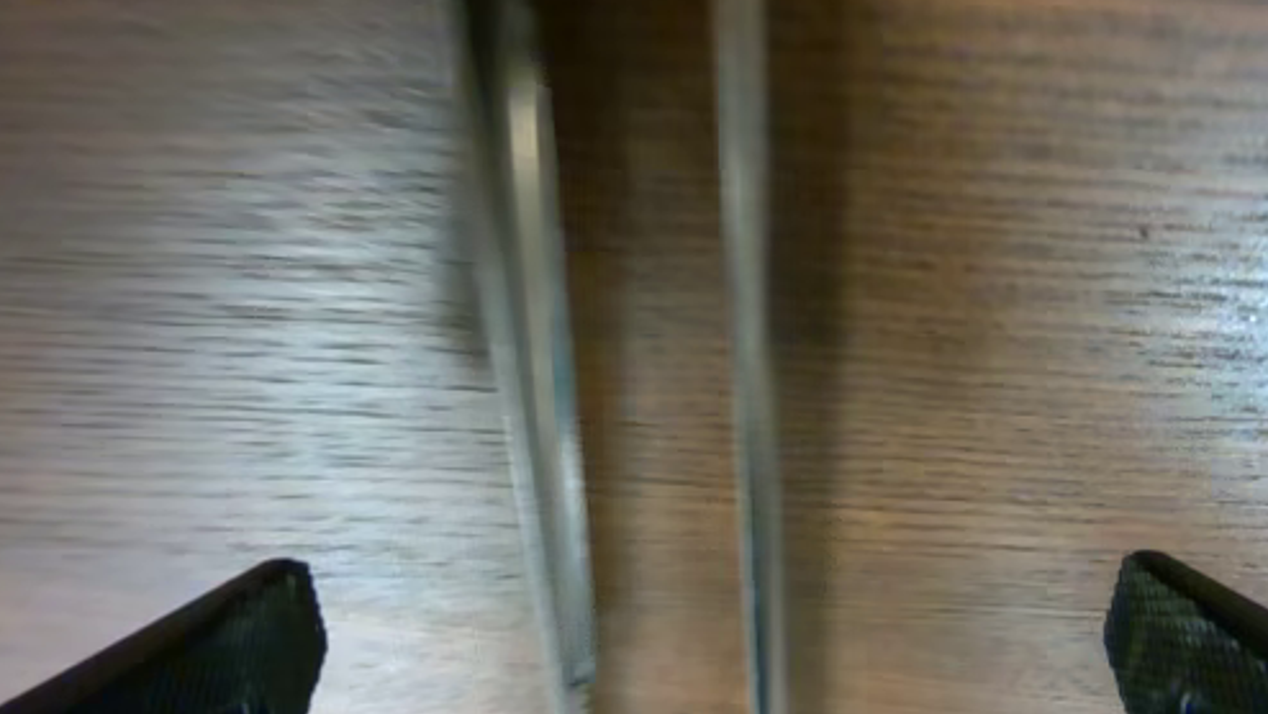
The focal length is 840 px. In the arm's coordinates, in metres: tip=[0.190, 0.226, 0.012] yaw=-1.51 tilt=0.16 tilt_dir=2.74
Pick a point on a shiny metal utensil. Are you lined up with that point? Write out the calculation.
Shiny metal utensil: pixel (517, 183)
Going straight down, the gripper lands at: (729, 446)
Offset right in the picture ≈ -0.025 m
Offset up in the picture ≈ 0.040 m
Picture right, in the arm's axes = (cos(yaw), sin(yaw)) = (cos(-1.51), sin(-1.51)) = (0.061, -0.998)
Picture up, in the arm's axes = (-sin(yaw), cos(yaw)) = (0.998, 0.061)
Move = offset right × picture right + offset up × picture up = -0.025 × (0.061, -0.998) + 0.040 × (0.998, 0.061) = (0.038, 0.027) m
Goal = tip + move = (0.190, 0.226) + (0.038, 0.027) = (0.228, 0.253) m
Length of the move = √(0.038² + 0.027²) = 0.047 m
Lined up (within 0.02 m)? 0.047 ≥ 0.02, so no
